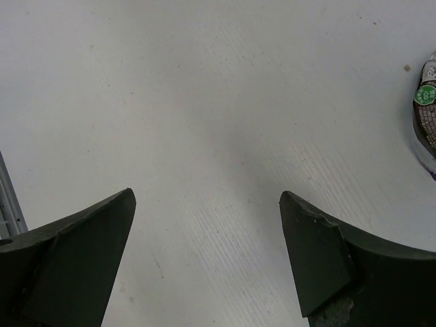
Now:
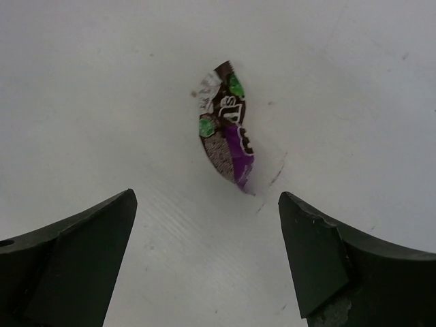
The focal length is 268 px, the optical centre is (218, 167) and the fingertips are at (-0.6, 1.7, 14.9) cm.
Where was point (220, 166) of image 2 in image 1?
[434, 135]
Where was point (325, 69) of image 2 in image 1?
out of view
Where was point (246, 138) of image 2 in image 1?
out of view
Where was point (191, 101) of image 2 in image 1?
[402, 74]
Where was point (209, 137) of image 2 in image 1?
[426, 105]
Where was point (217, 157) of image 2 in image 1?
[434, 124]
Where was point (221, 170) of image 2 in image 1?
[433, 139]
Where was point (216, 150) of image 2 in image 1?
[433, 119]
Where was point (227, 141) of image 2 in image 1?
out of view
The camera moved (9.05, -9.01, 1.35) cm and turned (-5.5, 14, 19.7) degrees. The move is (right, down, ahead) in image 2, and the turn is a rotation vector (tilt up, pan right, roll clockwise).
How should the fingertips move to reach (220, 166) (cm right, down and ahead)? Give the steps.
Match in image 1: (434, 135)
Lens distortion: small
Corrected for the turn = (434, 135) rotated by (5.5, -14, -19.7) degrees = (323, 62)
Disparity in y = 62 - 166 = -104 px
Pixels from centre = 62 - 167 = -105 px
Depth = (focal length * move down - pixels from centre * move ahead) / disparity = (268 * (-9.01) - (-105) * 1.35) / (-104) = (-2414.68 - (-141.75)) / (-104) = -2272.93 / (-104) = 21.9 cm
Right of the camera = (x - centre x) * depth / focal length = (220 - 218) * 21.9 / 268 = 0.2 cm
Down from the camera = (y - centre y) * depth / focal length = (166 - 167) * 21.9 / 268 = -0.1 cm
Offset = (right, down, depth) - fingertips = (0.2, -0.1, 21.9) - (-0.6, 1.7, 14.9) = (0.8, -1.8, 7.0) cm
Between the fingers? no
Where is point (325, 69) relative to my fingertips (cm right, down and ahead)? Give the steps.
Match in image 1: out of view, so can't triangulate
Depth ≈ 25.1 cm
Right of the camera = (x - centre x) * depth / focal length = (325 - 218) * 25.1 / 268 = 10.0 cm
Down from the camera = (y - centre y) * depth / focal length = (69 - 167) * 25.1 / 268 = -9.2 cm
Offset = (right, down, depth) - fingertips = (10.0, -9.2, 25.1) - (-0.6, 1.7, 14.9) = (10.6, -10.9, 10.2) cm
Between the fingers? no
